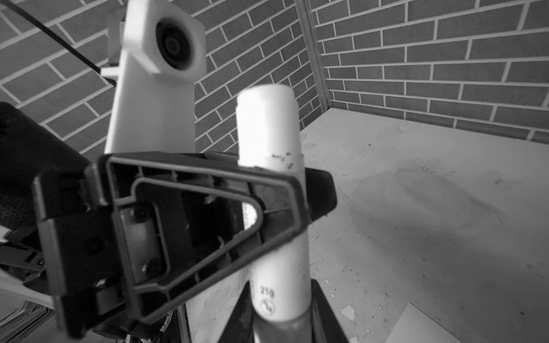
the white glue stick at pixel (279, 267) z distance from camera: 2.6 inches
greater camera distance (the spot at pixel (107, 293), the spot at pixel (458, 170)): the spot at pixel (458, 170)
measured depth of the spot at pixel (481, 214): 12.6 inches
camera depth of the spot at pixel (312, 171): 3.2 inches
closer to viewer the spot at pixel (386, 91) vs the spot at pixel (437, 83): the spot at pixel (437, 83)
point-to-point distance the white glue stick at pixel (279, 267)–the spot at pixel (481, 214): 16.6 inches
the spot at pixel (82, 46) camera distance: 16.5 inches
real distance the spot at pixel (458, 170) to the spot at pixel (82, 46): 32.4 inches
